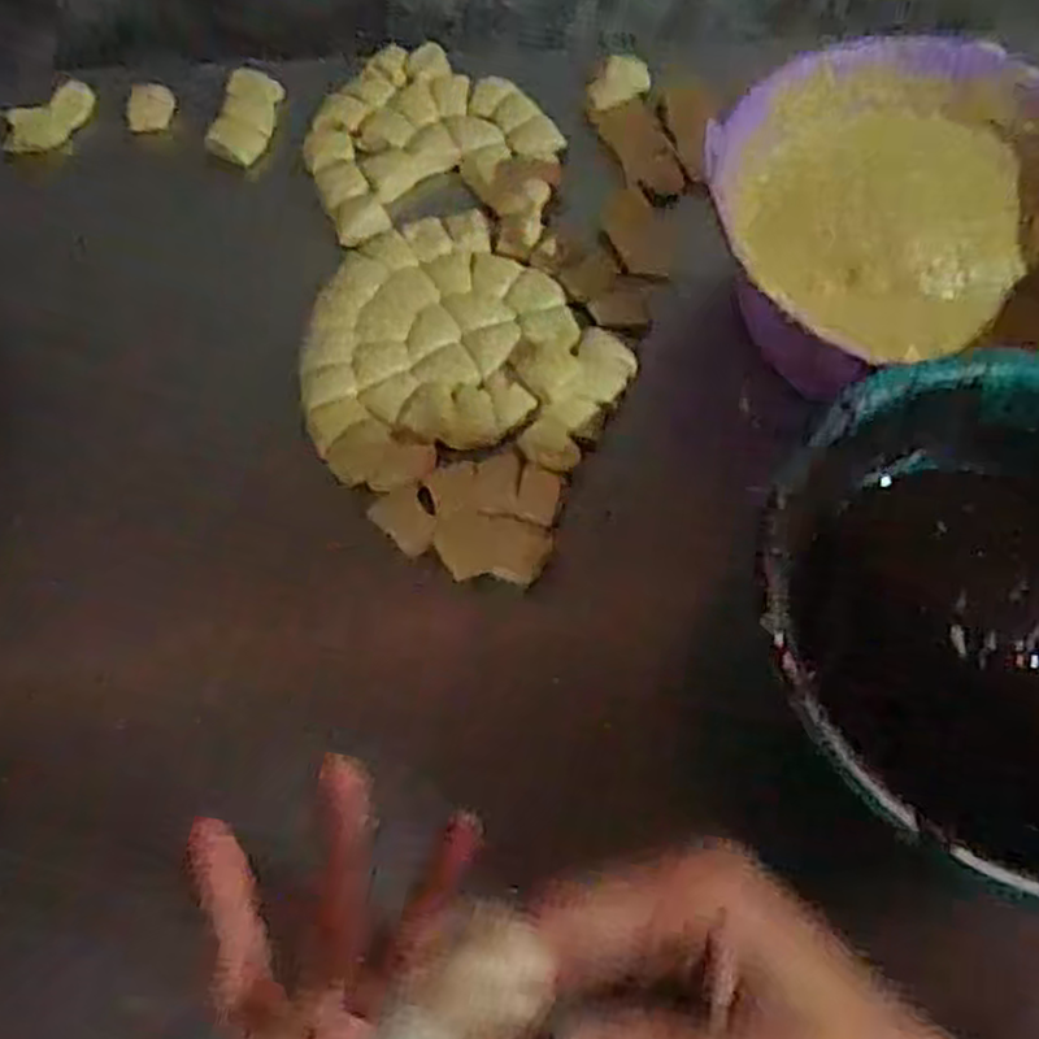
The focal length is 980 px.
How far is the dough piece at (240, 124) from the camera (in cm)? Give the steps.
Opposite edges: (265, 72), (229, 164)
Actual span ≈ 7.8 cm
Span in the image = √((265 − 229)² + (164 − 72)²) = 99 px
Depth = focal length × actual span / span in the image = 980 × 7.8 / 99 = 77.2 cm
